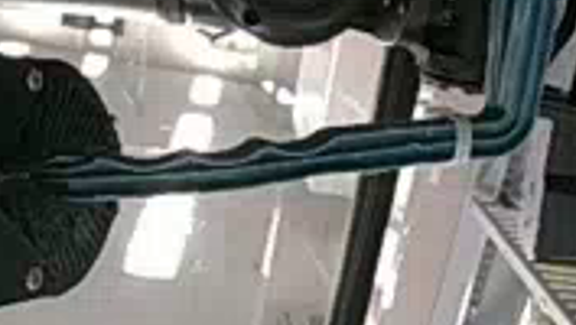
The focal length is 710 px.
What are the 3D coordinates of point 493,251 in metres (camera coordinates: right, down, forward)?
(0.214, 0.093, 0.718)

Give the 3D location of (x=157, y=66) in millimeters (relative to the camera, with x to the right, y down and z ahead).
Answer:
(-124, -93, 698)

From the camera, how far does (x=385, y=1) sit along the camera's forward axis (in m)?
0.305

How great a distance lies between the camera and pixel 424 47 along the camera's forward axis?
31.5cm

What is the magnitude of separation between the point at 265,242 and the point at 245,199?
0.051 metres

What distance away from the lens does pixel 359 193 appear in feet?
2.383

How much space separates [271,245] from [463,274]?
0.205m

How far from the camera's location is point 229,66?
70.5cm

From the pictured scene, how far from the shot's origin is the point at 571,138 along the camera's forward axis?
318 millimetres

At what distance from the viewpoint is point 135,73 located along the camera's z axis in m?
0.699

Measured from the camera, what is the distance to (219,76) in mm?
707

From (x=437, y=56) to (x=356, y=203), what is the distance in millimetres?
426

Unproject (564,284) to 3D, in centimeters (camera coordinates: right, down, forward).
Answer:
(21.6, 9.5, 53.3)

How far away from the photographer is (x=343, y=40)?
28.00 inches

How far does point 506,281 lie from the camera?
0.723m
